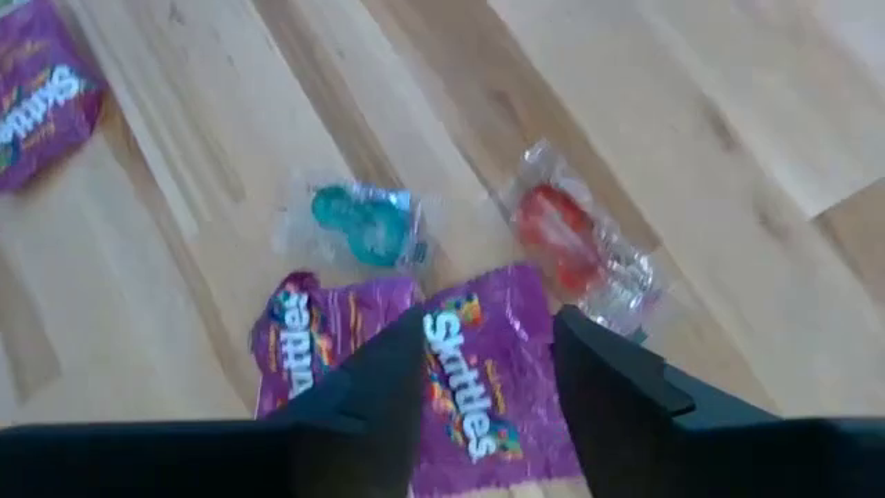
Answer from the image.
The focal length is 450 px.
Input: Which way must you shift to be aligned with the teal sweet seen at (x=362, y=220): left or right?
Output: Left.
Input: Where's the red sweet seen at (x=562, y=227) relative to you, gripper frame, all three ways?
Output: Right: 3.4 cm / up: 0.2 cm / forward: 7.3 cm.
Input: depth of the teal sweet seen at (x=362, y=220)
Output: About 19.0 cm.
